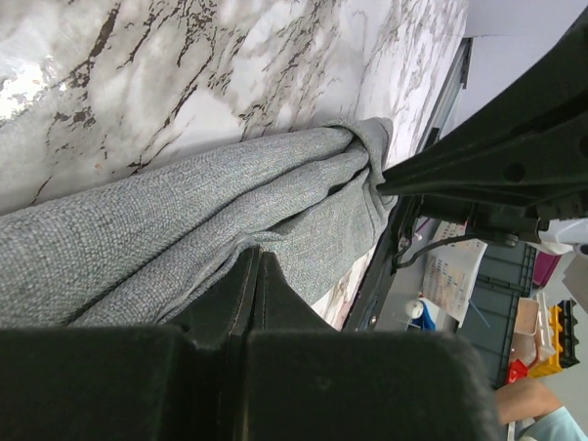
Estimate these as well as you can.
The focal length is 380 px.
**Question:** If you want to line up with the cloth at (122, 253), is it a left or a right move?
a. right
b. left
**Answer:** b. left

